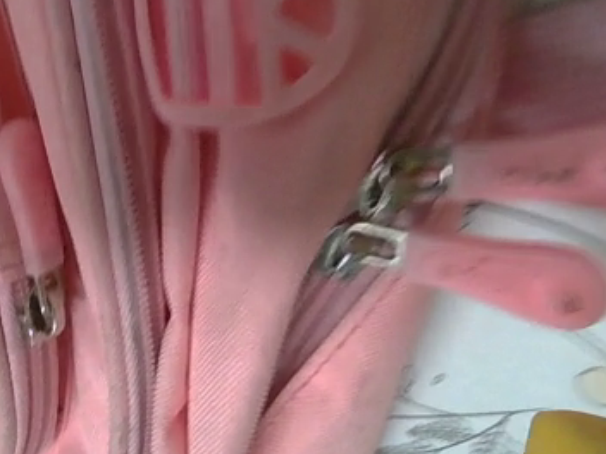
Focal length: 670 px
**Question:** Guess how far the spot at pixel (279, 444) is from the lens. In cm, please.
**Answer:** Approx. 13.8 centimeters

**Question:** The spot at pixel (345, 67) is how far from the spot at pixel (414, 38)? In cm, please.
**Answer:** Approx. 1.1 centimeters

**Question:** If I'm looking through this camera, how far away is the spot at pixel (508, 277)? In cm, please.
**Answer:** Approx. 10.8 centimeters

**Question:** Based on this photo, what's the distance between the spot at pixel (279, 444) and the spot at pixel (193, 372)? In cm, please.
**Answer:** Approx. 2.6 centimeters

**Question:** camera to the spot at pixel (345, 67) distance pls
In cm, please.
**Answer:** Approx. 9.6 centimeters

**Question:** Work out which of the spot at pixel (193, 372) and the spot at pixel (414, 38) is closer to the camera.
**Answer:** The spot at pixel (414, 38)

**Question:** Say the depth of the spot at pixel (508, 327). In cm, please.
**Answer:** Approx. 13.5 centimeters

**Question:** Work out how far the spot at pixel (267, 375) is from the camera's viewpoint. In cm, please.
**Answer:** Approx. 12.2 centimeters

